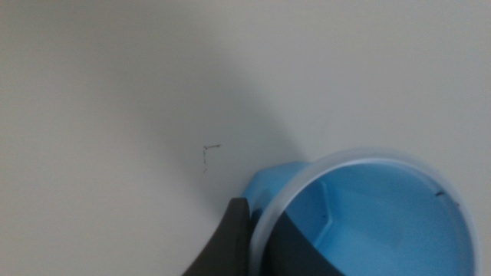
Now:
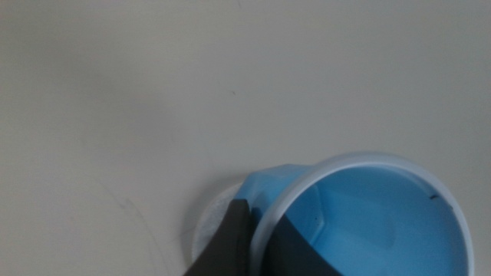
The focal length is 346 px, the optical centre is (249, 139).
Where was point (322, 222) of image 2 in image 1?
moved
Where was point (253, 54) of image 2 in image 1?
out of view
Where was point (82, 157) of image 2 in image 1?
out of view
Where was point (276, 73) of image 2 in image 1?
out of view
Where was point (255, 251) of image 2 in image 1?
on the gripper
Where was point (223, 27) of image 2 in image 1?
out of view
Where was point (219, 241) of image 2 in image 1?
on the gripper
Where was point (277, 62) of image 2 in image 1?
out of view
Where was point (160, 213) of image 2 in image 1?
out of view
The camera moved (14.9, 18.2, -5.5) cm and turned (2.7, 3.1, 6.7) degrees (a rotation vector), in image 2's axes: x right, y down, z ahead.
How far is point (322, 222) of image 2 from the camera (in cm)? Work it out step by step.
In image 1: it moved, so can't triangulate
Depth: about 17.4 cm
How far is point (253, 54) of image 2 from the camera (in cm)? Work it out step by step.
In image 1: out of view, so can't triangulate
Depth: about 24.7 cm
